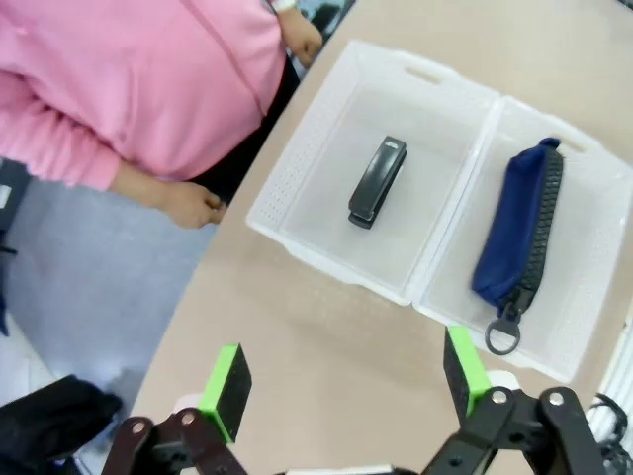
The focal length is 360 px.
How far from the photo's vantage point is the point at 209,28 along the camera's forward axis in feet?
1.386

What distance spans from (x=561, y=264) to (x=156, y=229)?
164.0cm

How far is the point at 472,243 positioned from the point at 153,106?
469 millimetres

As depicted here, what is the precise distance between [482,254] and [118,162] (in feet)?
1.736

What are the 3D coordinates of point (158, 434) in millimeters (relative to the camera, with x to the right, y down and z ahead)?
(-48, 58, 91)

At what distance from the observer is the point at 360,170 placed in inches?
19.02

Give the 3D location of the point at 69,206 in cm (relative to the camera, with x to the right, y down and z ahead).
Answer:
(-149.0, -22.2, 178.9)

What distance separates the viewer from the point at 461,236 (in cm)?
44.1

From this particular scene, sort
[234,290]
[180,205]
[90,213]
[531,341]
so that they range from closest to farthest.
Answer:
[531,341], [234,290], [180,205], [90,213]

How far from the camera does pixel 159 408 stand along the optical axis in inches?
18.80

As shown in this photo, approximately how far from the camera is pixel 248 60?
0.510 meters

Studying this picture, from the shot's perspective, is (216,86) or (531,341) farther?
(216,86)

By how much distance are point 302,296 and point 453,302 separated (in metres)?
0.195

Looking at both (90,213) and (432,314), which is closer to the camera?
(432,314)

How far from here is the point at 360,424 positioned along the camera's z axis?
42.1 cm

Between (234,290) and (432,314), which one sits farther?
(234,290)

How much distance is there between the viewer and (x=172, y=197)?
1.878 ft

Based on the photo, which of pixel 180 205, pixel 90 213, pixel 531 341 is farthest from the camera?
pixel 90 213

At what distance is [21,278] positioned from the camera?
5.928 ft

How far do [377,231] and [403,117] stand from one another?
0.564 feet

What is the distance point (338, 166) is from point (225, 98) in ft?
0.702

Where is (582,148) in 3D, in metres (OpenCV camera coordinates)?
(0.347, -0.124, 0.372)

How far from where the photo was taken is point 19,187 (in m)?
1.881
